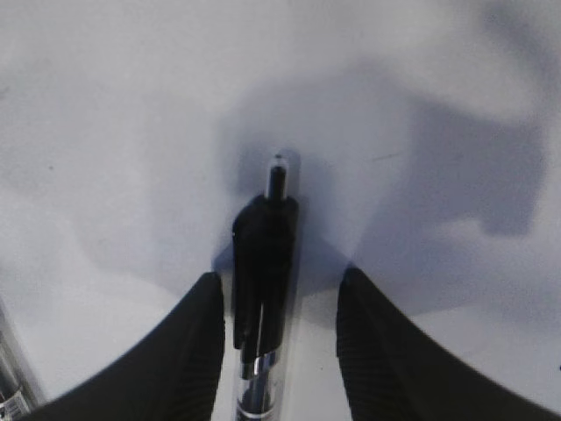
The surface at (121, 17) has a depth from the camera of 9.5 cm.
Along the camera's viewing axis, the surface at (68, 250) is 12.2 cm out.
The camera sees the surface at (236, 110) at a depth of 10.1 cm.
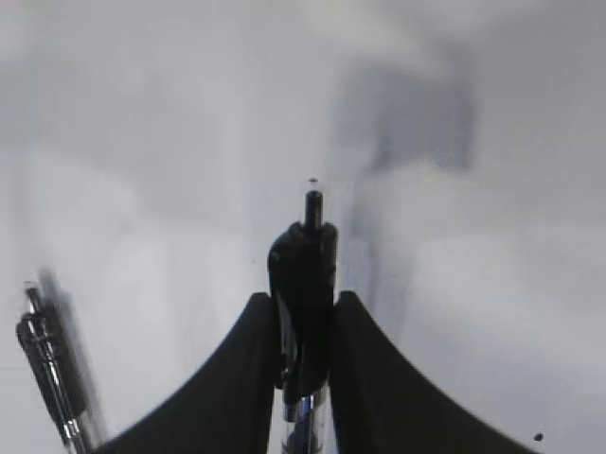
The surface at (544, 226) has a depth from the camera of 14.8 cm.
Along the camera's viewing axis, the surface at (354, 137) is 14.5 cm out.
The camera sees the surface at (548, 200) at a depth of 14.6 cm.
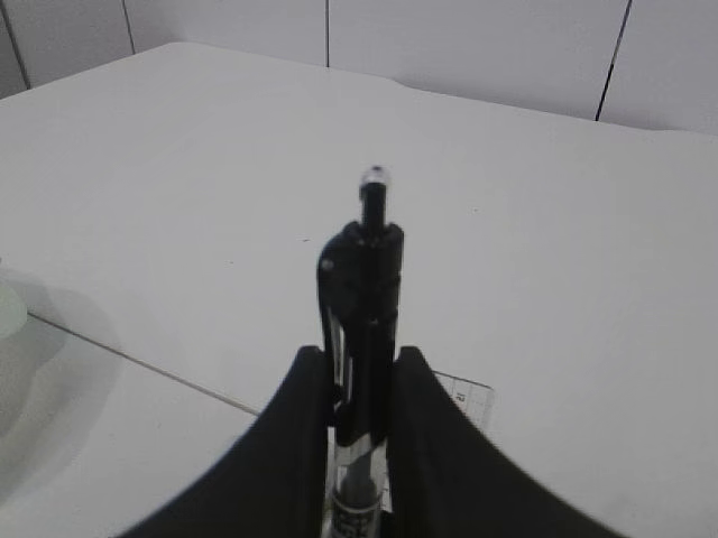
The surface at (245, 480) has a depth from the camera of 7.1 cm.
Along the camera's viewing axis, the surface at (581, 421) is 32.0 cm out.
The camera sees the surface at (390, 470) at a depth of 10.9 cm.
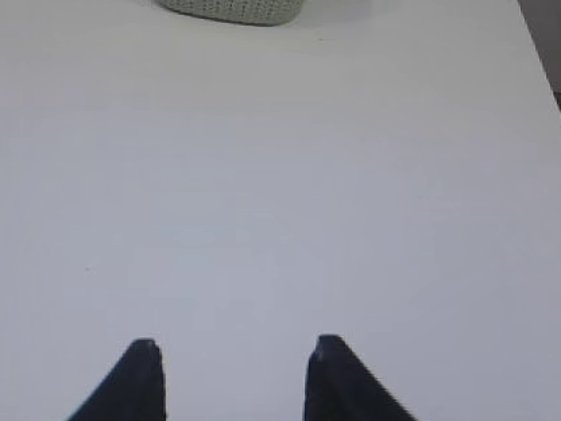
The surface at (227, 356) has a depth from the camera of 35.2 cm.
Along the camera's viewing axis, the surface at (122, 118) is 44.1 cm out.
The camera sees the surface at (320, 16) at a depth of 54.9 cm.
